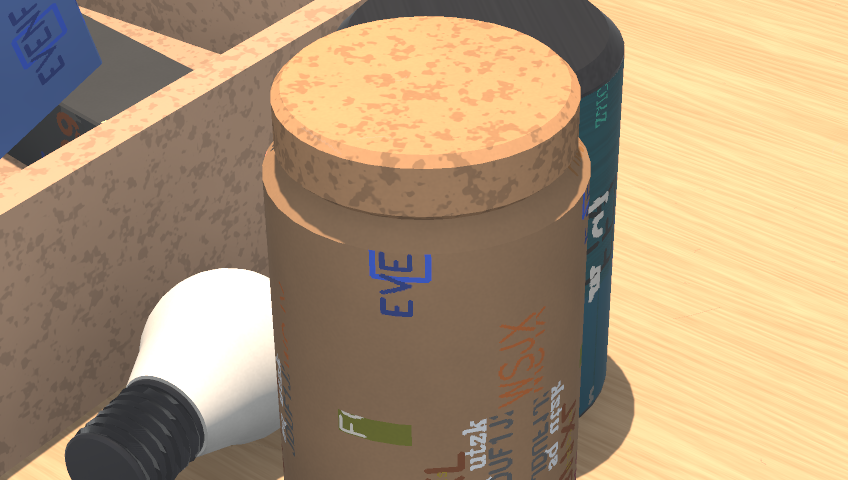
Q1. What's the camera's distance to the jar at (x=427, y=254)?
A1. approx. 346 millimetres

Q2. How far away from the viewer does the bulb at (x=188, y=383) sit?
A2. approx. 442 millimetres

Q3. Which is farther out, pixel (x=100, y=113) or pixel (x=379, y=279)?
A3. pixel (x=100, y=113)

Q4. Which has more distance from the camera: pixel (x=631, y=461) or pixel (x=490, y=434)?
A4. pixel (x=631, y=461)

